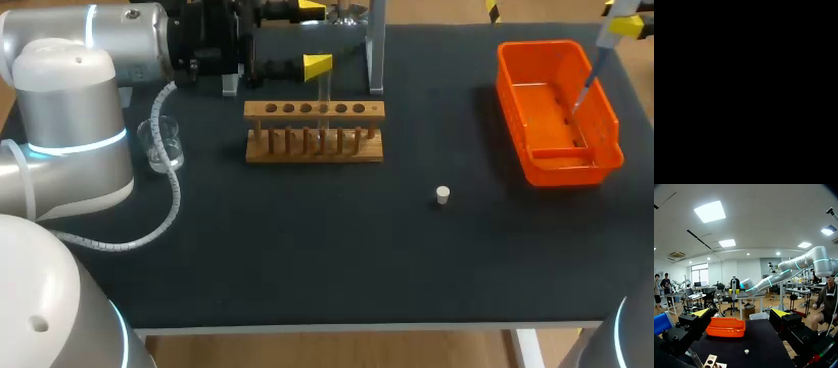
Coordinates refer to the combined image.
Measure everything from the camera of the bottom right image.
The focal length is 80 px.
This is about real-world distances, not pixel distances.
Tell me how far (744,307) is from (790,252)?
425.6cm

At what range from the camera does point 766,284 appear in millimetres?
728

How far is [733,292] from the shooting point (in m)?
0.485

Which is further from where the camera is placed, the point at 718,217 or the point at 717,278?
the point at 717,278

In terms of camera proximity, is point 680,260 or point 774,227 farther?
point 680,260

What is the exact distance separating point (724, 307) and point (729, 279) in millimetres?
2478

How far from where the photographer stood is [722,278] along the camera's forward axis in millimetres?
5249

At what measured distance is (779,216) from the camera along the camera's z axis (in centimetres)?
156.4

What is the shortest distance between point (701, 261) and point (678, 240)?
9.731 feet

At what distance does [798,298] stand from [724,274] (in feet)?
15.408

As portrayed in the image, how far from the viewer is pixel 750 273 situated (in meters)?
5.403

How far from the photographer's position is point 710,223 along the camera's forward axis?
66.63 inches

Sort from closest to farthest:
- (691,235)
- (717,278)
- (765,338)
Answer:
1. (765,338)
2. (691,235)
3. (717,278)

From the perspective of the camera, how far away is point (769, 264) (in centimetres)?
230.1

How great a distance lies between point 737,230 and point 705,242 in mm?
1344

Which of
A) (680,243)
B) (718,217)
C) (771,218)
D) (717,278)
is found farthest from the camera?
(717,278)

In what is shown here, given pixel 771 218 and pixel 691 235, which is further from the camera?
pixel 691 235

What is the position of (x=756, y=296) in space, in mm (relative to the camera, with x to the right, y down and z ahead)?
(252, 472, 1797)

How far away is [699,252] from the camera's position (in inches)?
136.70

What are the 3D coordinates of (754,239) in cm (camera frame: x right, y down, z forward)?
(35.7, -145.2, 295.8)

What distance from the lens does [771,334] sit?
0.430 meters

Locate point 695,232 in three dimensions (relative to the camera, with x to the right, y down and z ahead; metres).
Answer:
(-1.488, -1.334, 1.845)

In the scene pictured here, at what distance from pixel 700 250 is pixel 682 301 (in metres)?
2.629
